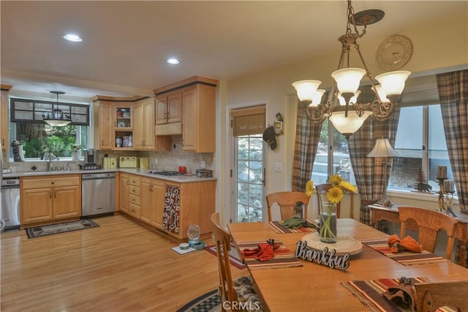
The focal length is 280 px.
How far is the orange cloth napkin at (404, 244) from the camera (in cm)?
166.6
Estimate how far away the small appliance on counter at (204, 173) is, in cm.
436.7
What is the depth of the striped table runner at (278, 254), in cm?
151.5
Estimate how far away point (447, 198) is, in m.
2.576
